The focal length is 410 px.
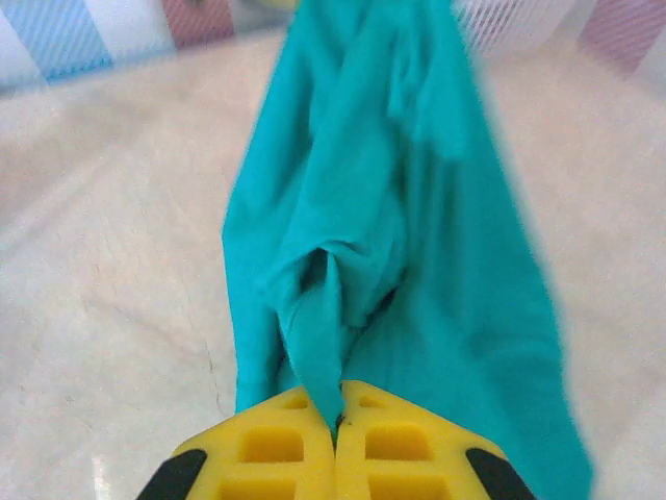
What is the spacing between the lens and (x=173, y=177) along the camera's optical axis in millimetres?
398

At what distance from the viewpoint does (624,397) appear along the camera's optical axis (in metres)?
0.27

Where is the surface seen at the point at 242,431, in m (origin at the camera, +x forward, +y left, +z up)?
(0.069, 0.014, -0.031)

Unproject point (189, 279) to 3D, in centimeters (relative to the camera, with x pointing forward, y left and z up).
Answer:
(33.1, 11.2, -2.3)

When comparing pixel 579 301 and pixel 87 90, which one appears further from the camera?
pixel 87 90

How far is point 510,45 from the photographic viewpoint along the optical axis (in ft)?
1.57

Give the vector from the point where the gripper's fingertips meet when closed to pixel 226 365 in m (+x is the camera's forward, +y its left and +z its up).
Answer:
(0.198, 0.074, -0.046)

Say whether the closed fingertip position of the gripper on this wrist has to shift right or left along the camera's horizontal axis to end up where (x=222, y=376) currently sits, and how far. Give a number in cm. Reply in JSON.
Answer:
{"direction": "left", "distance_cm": 7.6}

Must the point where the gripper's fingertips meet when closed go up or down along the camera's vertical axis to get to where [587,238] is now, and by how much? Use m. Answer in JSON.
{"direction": "up", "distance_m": 0.047}

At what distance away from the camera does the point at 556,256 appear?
33.9 cm

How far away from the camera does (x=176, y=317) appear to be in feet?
1.02

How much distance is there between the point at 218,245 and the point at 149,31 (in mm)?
377

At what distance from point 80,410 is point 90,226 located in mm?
165

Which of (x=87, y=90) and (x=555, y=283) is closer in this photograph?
(x=555, y=283)

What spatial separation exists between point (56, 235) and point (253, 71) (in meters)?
0.29

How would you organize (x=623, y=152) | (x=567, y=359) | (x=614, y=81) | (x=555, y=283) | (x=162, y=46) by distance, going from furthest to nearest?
1. (x=162, y=46)
2. (x=614, y=81)
3. (x=623, y=152)
4. (x=555, y=283)
5. (x=567, y=359)

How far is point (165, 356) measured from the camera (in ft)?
0.97

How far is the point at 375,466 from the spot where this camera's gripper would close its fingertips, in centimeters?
3.5

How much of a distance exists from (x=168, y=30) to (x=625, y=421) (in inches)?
25.70

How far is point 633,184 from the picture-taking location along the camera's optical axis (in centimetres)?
38.5

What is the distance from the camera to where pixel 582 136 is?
42.4 centimetres

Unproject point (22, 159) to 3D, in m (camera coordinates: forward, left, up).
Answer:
(0.416, 0.314, 0.094)

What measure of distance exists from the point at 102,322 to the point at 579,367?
1.155 feet

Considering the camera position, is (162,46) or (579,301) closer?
(579,301)

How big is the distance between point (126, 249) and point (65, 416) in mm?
136

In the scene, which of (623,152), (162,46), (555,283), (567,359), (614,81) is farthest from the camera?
(162,46)

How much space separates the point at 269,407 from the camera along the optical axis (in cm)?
7.8
